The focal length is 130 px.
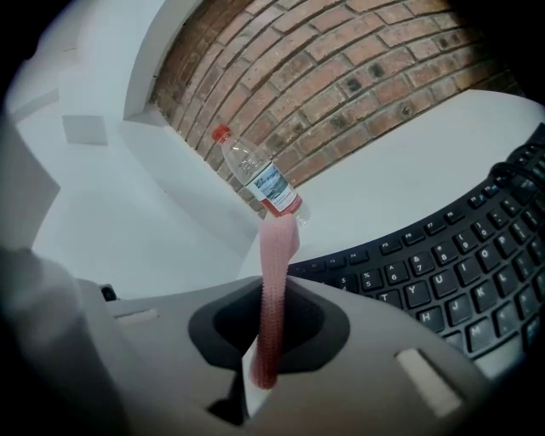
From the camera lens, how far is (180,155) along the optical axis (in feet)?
1.30

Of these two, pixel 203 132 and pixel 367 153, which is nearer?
pixel 367 153

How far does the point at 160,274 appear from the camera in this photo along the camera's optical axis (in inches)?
11.30

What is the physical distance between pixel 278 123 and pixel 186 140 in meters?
0.37

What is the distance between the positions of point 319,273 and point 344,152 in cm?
33.6

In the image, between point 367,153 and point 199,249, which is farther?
point 199,249

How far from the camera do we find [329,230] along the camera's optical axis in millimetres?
187

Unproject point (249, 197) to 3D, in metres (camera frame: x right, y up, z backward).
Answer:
(-0.092, 0.068, -0.506)

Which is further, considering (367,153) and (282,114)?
(282,114)

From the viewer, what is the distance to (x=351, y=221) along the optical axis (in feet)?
0.55

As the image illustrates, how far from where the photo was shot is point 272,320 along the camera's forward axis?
74 millimetres

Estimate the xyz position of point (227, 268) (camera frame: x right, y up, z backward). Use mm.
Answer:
(-152, -184, -400)

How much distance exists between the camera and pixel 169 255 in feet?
1.01

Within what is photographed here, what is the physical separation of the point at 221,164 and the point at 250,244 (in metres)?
0.32

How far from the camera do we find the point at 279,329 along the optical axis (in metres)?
0.07

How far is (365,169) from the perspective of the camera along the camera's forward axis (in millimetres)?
218

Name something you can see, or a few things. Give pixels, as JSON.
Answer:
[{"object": "keys", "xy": [442, 273]}, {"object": "cloth", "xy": [278, 255]}]

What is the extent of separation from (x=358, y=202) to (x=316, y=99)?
276mm
